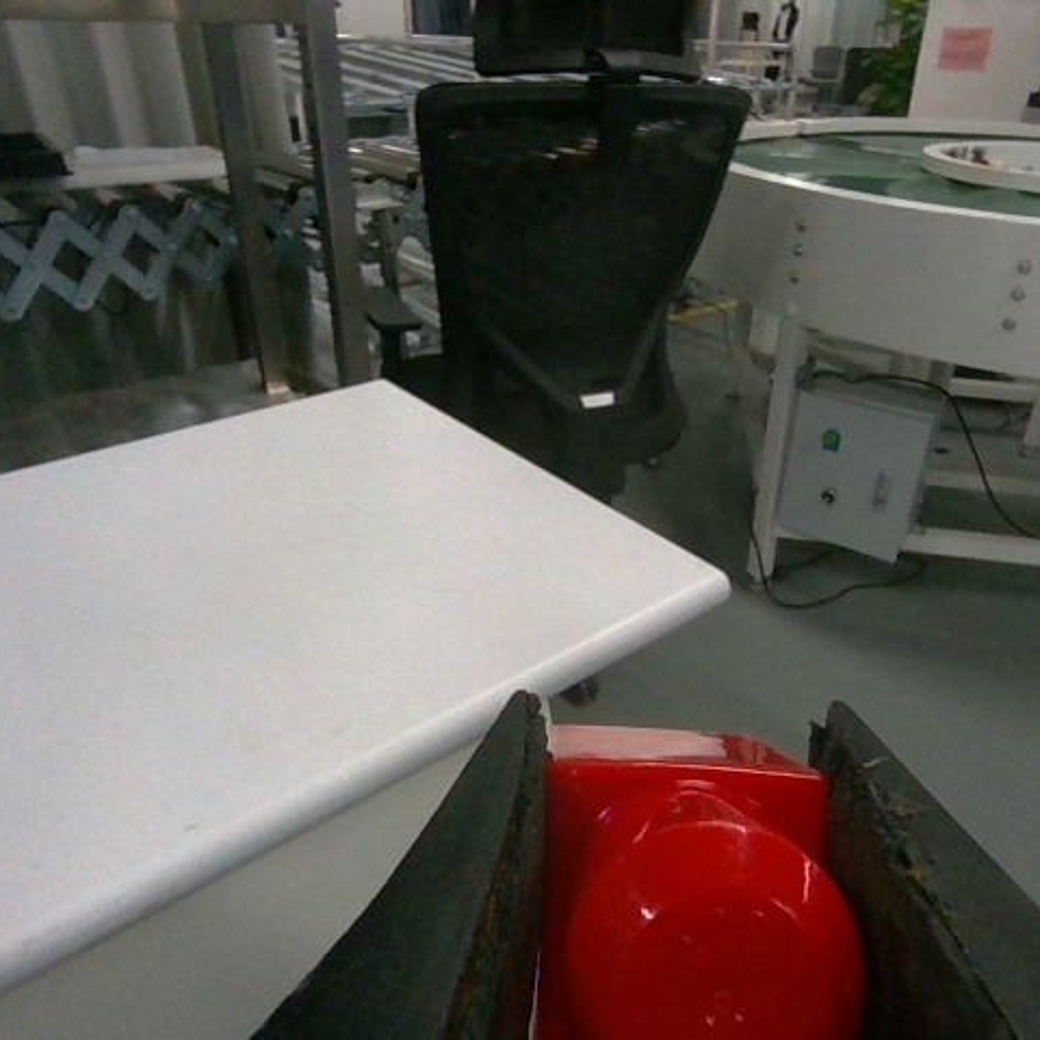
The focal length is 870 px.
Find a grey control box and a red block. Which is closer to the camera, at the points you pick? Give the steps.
Grey control box: pixel (859, 464), depth ≈ 169.8 cm
Red block: pixel (690, 900), depth ≈ 7.1 cm
Comparison: 7.1 < 169.8
Closer: red block
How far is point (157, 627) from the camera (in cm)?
55.4
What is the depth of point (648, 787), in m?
0.085
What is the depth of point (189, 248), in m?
1.646
